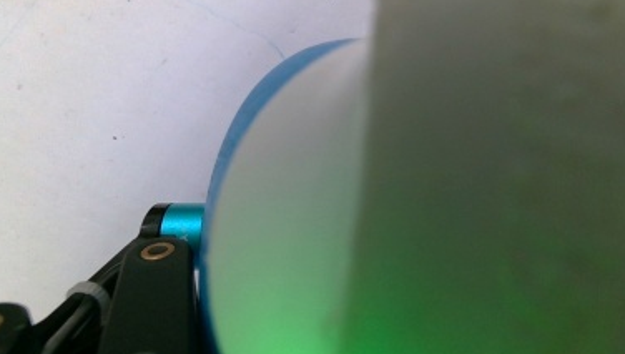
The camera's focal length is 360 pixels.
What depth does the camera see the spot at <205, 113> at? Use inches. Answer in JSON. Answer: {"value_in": 8.9}
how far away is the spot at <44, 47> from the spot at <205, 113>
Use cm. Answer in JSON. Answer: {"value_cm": 11.7}
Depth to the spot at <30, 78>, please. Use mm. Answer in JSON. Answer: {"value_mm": 232}
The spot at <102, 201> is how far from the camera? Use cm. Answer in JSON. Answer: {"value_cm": 21.7}
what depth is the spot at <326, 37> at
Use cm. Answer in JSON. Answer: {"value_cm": 23.4}
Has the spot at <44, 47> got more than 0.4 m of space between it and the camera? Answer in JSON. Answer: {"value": false}
